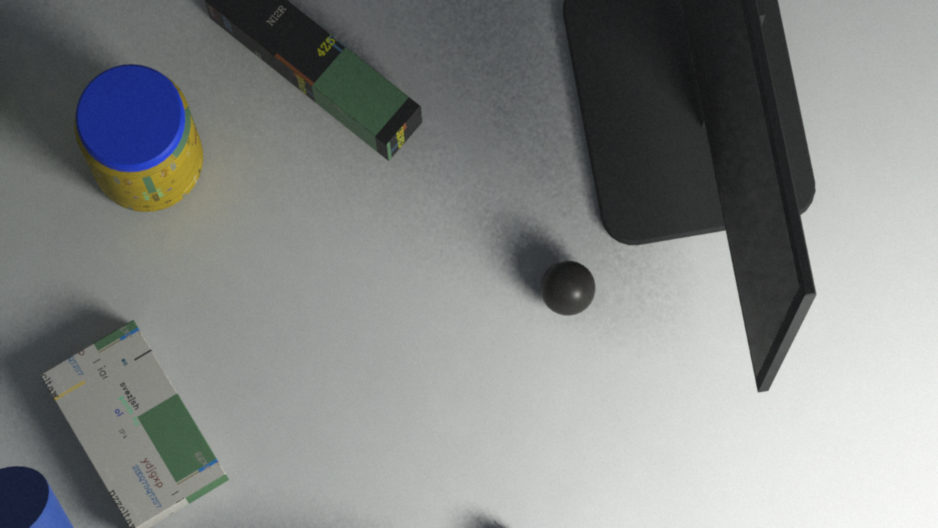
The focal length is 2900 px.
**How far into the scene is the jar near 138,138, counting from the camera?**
~216 centimetres

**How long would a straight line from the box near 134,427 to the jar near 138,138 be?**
~22 centimetres

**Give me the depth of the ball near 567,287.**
~221 centimetres

